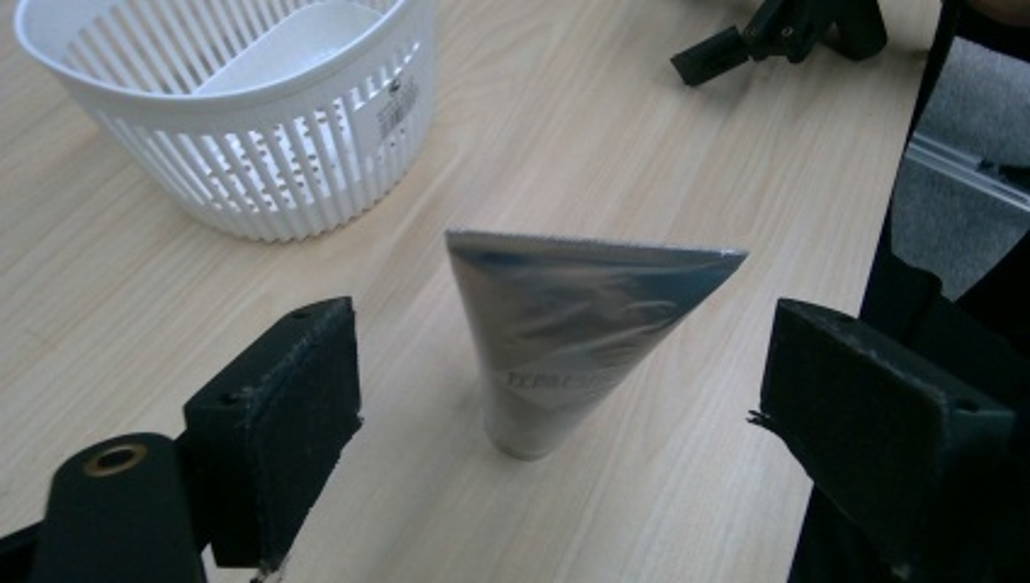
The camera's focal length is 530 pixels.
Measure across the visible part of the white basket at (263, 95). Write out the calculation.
True size ≈ 13.6 cm
Edge pixels: (95, 120), (428, 120)
Apparent size = 428 - 95 = 333 px
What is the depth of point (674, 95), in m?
0.332
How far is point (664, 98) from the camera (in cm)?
33.0
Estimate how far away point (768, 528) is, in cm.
22.2
